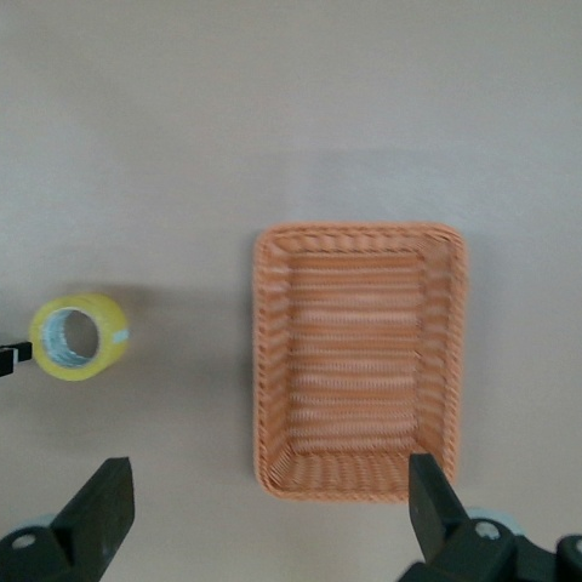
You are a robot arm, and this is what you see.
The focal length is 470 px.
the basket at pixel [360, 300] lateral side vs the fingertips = right
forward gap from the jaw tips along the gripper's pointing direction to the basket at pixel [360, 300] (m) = 0.44
